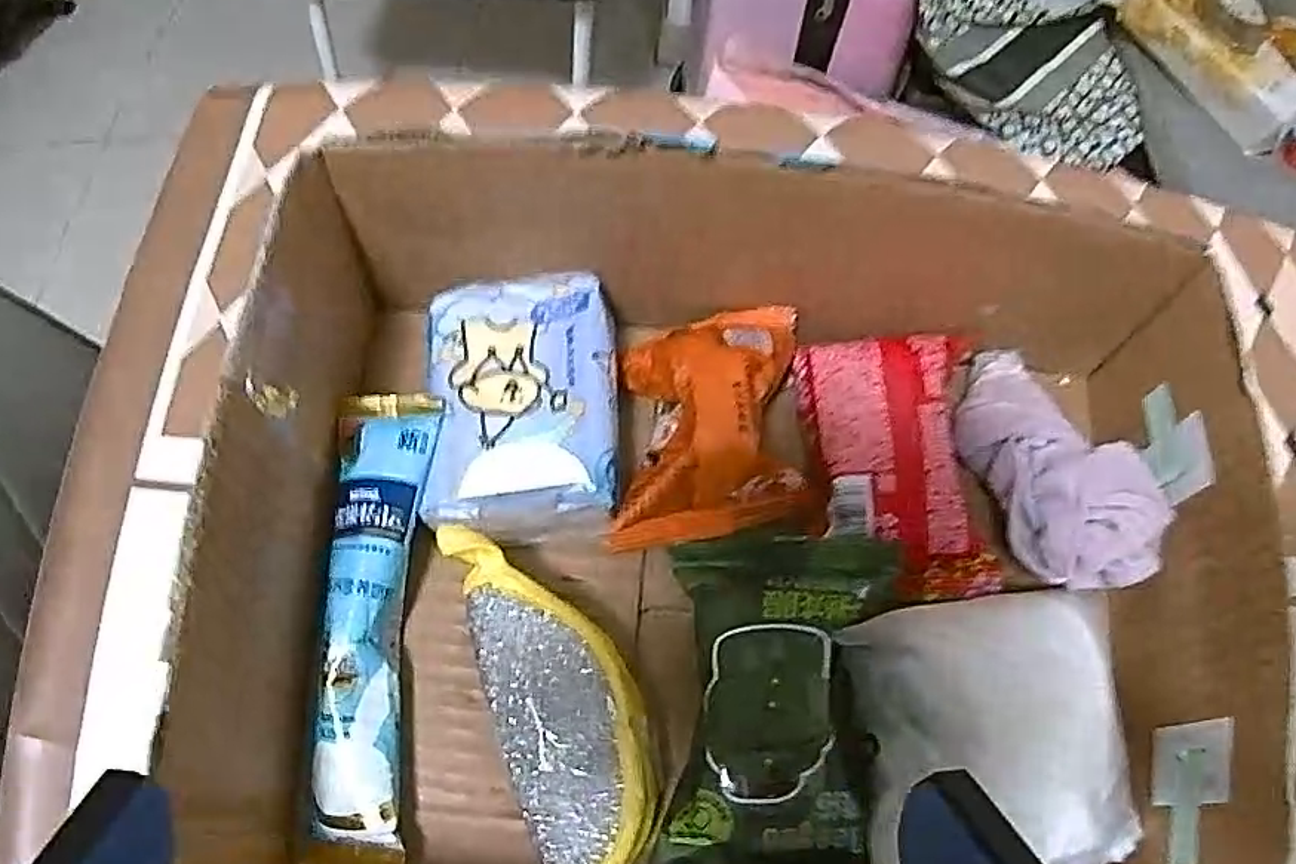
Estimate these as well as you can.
Does a tool sliding straight from the blue tube pack located at (x=362, y=635) to the orange pack located at (x=703, y=427) move toward the image's left edge? no
Is this statement true or false: the red pack located at (x=896, y=442) is not to the right of the yellow-rimmed scrubber located at (x=555, y=738)? false
If this photo were printed as a transparency, would the blue tube pack located at (x=362, y=635) appear on the left or right when viewed face-up? left
